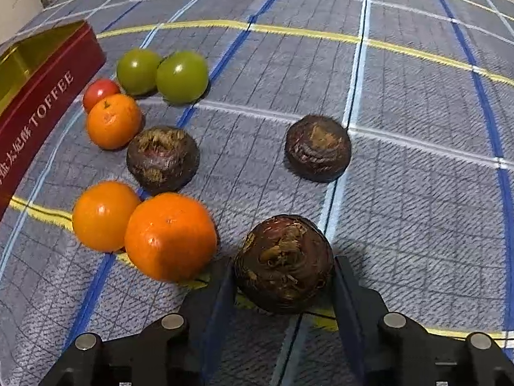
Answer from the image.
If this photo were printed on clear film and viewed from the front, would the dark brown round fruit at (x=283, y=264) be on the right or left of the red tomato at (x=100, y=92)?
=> right
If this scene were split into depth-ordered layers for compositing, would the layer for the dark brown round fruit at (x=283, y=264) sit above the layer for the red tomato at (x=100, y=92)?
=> yes
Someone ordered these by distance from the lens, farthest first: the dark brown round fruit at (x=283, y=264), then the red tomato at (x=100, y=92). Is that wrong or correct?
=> wrong
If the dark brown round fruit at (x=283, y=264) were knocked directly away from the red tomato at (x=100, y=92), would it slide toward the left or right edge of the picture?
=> right
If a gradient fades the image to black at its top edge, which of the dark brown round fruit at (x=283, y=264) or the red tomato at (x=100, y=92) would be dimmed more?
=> the red tomato
